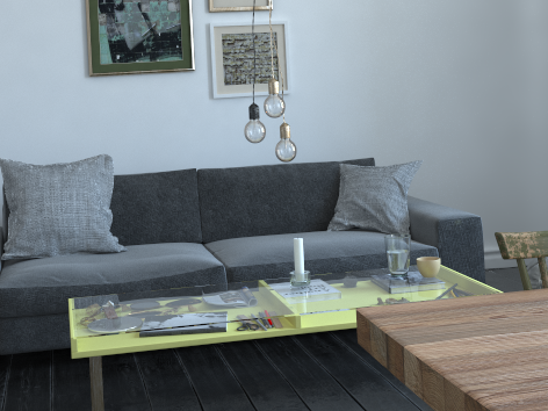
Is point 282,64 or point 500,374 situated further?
point 282,64

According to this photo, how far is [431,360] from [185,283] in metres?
2.92

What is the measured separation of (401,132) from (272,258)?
1579 mm

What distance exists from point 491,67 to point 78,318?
6.46 meters

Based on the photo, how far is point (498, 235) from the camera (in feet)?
6.33

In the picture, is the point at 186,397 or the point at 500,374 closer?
the point at 500,374

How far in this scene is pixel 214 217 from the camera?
203 inches

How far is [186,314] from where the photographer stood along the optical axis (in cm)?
1103

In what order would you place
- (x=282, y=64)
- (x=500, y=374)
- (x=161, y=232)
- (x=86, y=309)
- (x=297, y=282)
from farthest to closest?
(x=86, y=309)
(x=282, y=64)
(x=161, y=232)
(x=297, y=282)
(x=500, y=374)

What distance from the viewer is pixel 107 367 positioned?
431 cm

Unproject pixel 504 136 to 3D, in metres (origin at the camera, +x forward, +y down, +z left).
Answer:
(5.89, -0.40, -1.34)

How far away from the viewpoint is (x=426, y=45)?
5.74 metres

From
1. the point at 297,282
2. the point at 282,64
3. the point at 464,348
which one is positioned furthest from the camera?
the point at 282,64

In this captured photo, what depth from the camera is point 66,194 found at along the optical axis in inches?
188

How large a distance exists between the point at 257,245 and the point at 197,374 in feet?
2.63

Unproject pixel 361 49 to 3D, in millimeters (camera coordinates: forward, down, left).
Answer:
(5662, -873, -491)

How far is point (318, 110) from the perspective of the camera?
565 cm

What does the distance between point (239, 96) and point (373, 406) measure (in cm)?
237

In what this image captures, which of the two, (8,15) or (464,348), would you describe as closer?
(464,348)

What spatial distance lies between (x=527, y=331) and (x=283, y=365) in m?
2.61

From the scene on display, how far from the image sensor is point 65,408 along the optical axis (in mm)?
3810

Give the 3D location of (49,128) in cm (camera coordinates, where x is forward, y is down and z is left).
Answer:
(535, -41, 117)

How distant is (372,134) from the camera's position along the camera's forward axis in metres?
5.73
